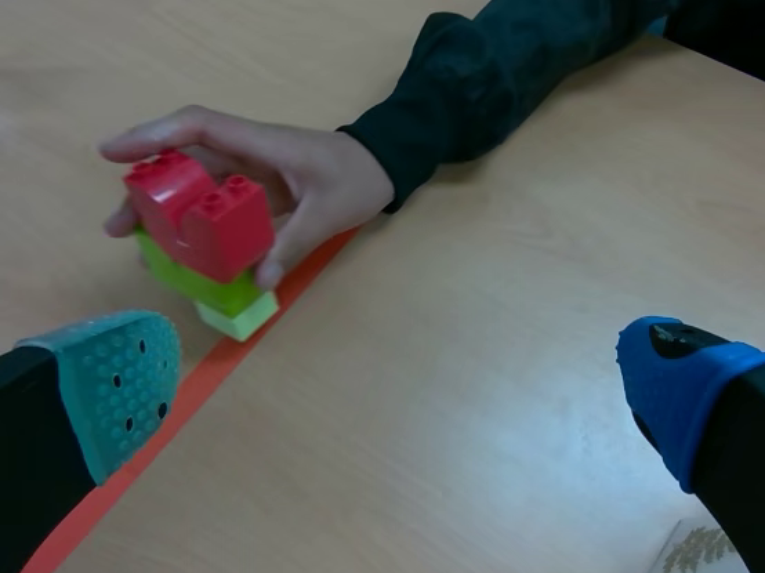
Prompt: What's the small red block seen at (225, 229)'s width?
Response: roughly 5.3 centimetres

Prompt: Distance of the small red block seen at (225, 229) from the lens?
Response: roughly 25.8 centimetres

